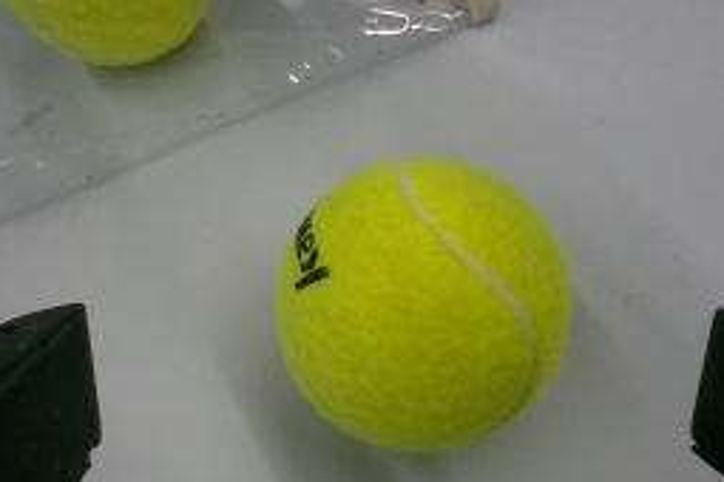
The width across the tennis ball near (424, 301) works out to 2 in.
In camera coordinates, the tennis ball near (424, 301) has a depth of 4 in.
